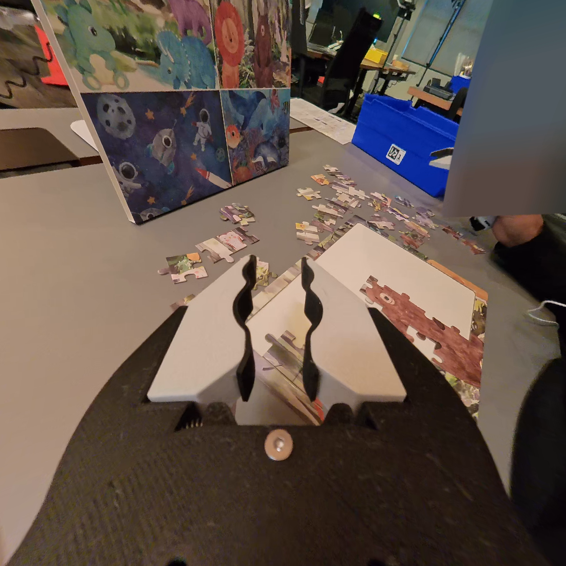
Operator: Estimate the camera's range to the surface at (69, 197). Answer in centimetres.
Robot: 25.7
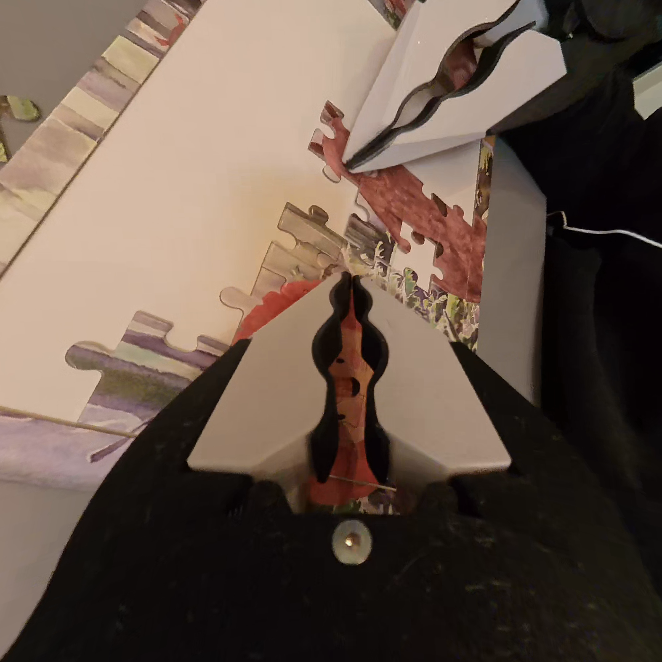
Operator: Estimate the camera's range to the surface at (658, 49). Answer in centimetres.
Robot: 296.2
